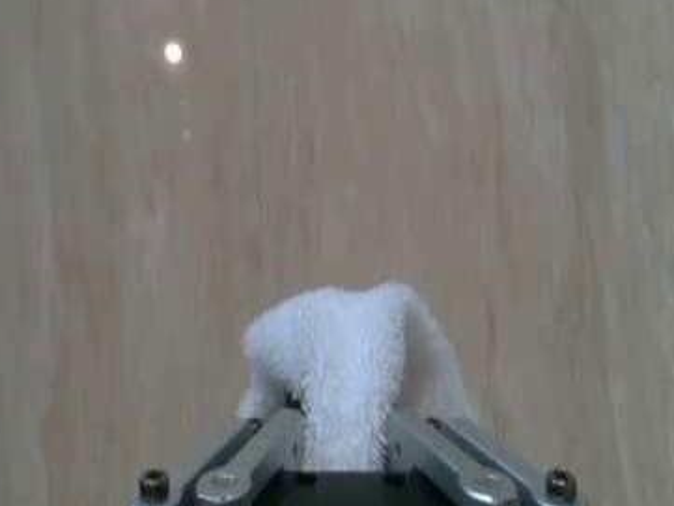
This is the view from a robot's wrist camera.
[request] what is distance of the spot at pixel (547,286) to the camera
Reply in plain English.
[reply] The spot at pixel (547,286) sits about 314 mm away.
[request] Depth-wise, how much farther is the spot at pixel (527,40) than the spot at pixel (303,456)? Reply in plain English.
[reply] The spot at pixel (527,40) is 118 mm farther back.
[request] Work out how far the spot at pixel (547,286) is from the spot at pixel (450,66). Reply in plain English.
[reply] ~97 mm
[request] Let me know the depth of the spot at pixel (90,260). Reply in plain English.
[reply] Its depth is about 282 mm.
